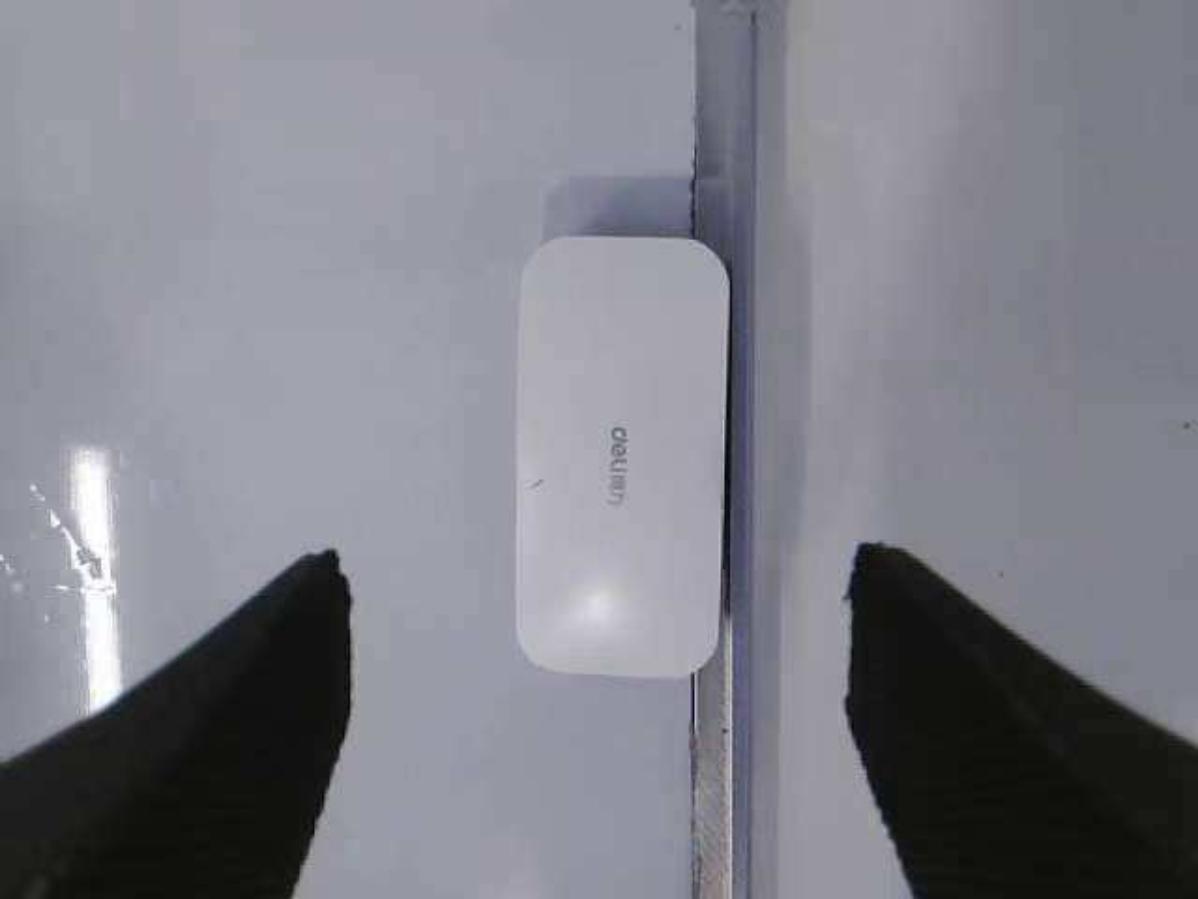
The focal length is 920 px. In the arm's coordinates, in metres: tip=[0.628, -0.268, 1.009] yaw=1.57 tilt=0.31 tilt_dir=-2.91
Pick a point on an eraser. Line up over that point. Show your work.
Eraser: pixel (622, 459)
Spot straight below the gripper: (623, 443)
Gap right in the picture: about 0.000 m
Gap up in the picture: about -0.005 m
Picture right, in the arm's axes = (cos(yaw), sin(yaw)) = (cos(1.57), sin(1.57)) = (0.001, 1.000)
Picture up, in the arm's axes = (-sin(yaw), cos(yaw)) = (-1.000, 0.001)
Move = gap right * picture right + gap up * picture up = 0.000 * (0.001, 1.000) + (-0.005) * (-1.000, 0.001) = (0.005, 0.000) m
Target = tip + move = (0.628, -0.268) + (0.005, 0.000) = (0.633, -0.268) m
Length of the move = sqrt(0.005^2 + 0.000^2) = 0.005 m
Lined up before moving (within 0.02 m)? 0.005 < 0.02, so yes
